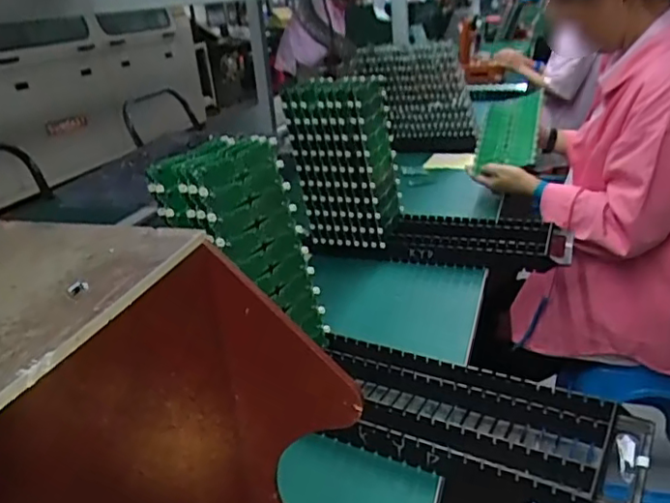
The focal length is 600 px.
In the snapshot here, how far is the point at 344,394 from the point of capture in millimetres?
359

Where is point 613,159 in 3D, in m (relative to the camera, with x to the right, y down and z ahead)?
(0.465, -0.154, 1.010)

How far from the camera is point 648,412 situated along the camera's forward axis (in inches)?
62.43

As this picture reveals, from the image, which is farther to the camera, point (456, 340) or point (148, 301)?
point (456, 340)

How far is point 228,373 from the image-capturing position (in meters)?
0.384

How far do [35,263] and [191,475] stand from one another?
195 mm

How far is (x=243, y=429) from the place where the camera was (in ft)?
1.309

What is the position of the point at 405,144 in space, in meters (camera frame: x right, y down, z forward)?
(0.194, -0.294, 1.665)

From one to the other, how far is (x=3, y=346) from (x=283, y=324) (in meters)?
0.146

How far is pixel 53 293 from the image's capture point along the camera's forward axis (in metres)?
0.297

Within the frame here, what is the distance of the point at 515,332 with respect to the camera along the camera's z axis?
118.9cm

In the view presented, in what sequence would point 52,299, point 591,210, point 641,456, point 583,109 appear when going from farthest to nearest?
point 583,109 > point 591,210 > point 641,456 > point 52,299

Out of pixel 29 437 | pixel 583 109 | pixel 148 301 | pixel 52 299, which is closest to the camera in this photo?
pixel 52 299

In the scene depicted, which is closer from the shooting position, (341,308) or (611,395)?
(341,308)

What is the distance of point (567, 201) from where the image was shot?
1.035m

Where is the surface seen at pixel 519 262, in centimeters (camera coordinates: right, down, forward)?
(28.3, 1.7, 92.5)

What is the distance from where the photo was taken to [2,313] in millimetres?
282

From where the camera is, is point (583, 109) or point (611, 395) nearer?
point (611, 395)

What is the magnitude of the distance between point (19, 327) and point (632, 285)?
107.3 centimetres

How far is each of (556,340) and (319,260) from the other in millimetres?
497

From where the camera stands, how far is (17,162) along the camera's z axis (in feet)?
5.928

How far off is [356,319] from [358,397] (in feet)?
2.205

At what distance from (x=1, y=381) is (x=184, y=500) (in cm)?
25.7
